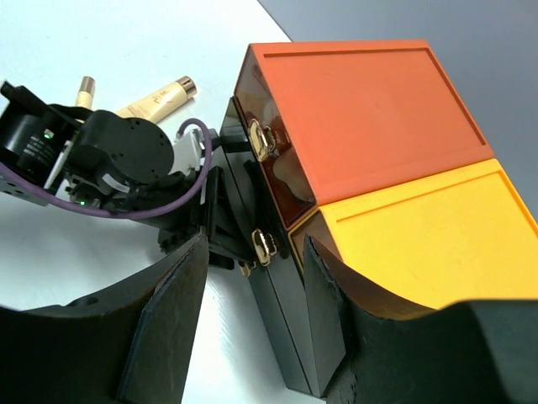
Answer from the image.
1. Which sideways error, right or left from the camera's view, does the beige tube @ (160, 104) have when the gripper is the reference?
left
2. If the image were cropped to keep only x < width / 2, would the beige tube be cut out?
no
